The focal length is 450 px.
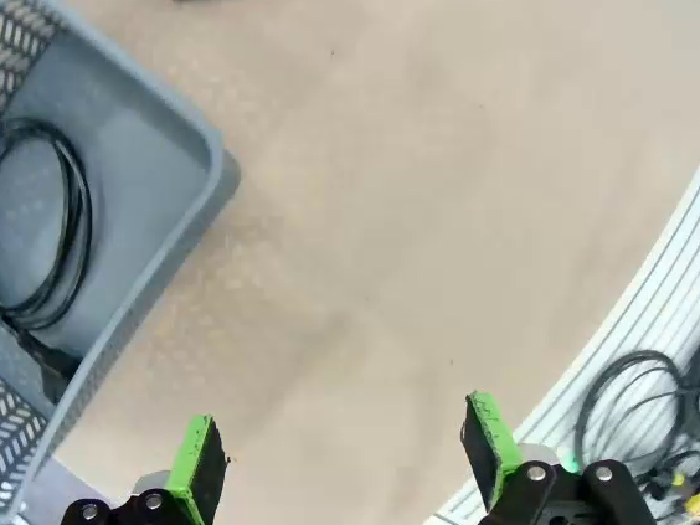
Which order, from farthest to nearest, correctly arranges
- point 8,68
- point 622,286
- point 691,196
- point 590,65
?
point 691,196, point 622,286, point 590,65, point 8,68

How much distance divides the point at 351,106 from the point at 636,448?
652mm

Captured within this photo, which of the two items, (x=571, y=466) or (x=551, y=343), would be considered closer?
(x=551, y=343)

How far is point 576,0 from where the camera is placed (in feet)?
0.999

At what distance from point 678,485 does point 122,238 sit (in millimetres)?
801

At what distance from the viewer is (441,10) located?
0.298 metres

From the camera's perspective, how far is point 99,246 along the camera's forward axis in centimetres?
30.0

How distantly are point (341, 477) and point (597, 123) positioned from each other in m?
0.369

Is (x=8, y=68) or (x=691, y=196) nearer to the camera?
(x=8, y=68)

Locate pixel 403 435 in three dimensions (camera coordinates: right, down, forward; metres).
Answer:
(0.045, 0.142, 0.351)

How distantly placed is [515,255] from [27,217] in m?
0.387

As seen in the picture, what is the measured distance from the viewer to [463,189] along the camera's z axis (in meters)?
0.322

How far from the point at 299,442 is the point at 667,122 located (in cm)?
43.6

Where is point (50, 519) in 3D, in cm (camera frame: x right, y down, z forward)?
(-123.3, 105.2, 133.0)

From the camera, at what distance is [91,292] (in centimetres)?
30.5

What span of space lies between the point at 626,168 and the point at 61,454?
57.2 cm

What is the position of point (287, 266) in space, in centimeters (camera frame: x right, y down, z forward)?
(-4.5, 0.3, 32.0)

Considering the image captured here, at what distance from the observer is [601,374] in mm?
530

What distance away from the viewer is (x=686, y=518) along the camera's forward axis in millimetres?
621

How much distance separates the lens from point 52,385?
27.7 centimetres

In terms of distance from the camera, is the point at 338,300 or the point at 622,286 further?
the point at 622,286

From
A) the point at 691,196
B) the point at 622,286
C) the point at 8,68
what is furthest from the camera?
the point at 691,196

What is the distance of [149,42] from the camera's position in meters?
0.283
